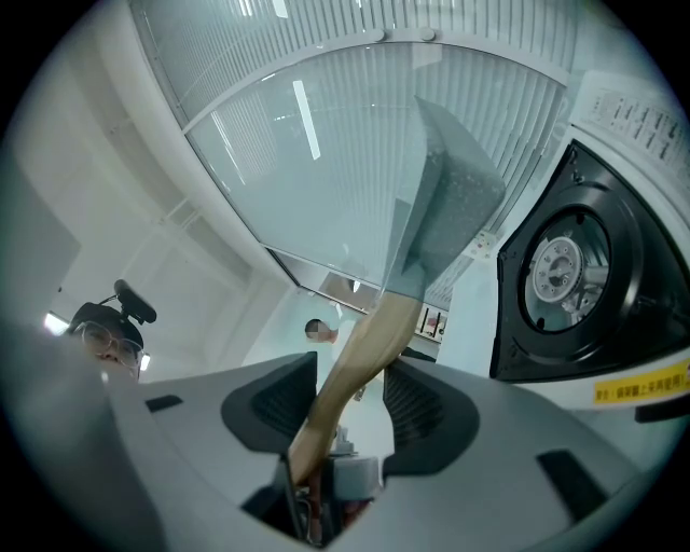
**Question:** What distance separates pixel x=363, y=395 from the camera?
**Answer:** Roughly 1531 millimeters from the viewpoint.

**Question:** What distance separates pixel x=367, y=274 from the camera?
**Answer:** Roughly 1040 millimeters from the viewpoint.

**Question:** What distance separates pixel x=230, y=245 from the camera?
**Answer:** Roughly 2163 millimeters from the viewpoint.

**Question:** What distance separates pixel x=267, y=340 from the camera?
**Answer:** Roughly 1981 millimeters from the viewpoint.

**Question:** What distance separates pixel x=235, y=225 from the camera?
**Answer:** Roughly 1333 millimeters from the viewpoint.

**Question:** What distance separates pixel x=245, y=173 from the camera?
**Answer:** Roughly 699 millimeters from the viewpoint.

